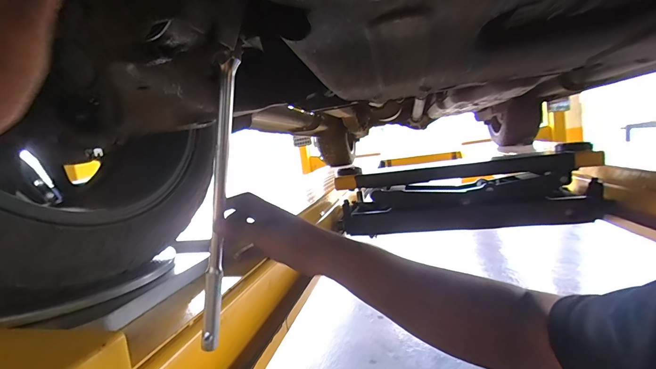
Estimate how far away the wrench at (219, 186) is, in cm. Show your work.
Opposite edges: (230, 58), (208, 351)
Physical size parallel to the image plane ≈ 33.3 cm
Size in the image = √((230 - 208)² + (351 - 58)²) = 294 px
Focal length ≈ 320 px
Distance = focal length · physical size / size in the image = 320 · 33.3 / 294 = 36.2 cm
